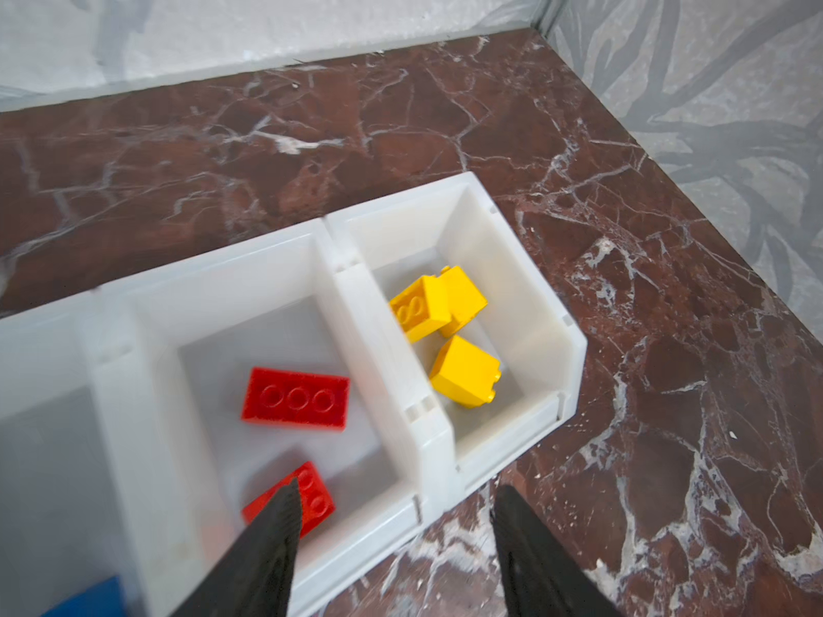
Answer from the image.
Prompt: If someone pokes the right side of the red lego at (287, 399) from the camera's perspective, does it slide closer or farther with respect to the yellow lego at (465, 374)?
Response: Farther.

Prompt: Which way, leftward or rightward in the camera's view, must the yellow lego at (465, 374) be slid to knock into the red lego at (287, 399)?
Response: Leftward.

